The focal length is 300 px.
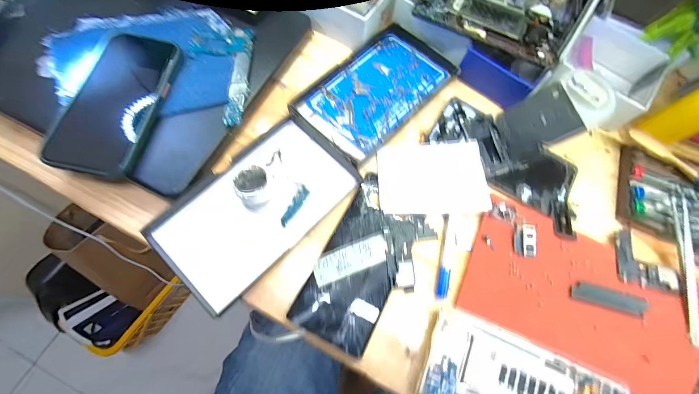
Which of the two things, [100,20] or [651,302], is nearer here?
[651,302]

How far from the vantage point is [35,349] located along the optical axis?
33.89 inches

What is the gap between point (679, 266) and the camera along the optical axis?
10.96 inches

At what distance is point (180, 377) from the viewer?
3.718 ft

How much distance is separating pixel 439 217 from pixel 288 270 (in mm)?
150

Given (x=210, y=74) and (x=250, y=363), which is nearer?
(x=210, y=74)

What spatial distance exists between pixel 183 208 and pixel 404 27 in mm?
311

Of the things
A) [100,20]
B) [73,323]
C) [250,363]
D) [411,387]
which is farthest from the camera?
[73,323]

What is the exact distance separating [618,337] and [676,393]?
0.06 metres

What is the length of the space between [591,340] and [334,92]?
1.103 feet

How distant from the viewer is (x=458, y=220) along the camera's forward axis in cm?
28.4

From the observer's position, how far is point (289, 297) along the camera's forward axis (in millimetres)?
256

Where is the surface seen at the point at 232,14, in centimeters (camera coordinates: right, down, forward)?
(-13.1, -20.3, 33.0)

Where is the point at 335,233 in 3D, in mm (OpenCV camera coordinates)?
(-13, 34, 276)

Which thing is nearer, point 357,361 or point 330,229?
point 357,361

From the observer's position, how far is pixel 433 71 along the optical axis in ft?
1.14

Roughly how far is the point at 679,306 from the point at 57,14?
70.0 centimetres

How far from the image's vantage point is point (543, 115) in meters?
0.29

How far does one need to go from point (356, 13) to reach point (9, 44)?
36.4 cm

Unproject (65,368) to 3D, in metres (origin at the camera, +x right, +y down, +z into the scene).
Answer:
(-0.869, 0.523, 0.903)

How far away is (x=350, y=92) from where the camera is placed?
32.7 cm

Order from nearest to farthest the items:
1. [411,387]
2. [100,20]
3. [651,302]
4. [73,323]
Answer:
[411,387] → [651,302] → [100,20] → [73,323]

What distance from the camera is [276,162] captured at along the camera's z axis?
0.29 metres
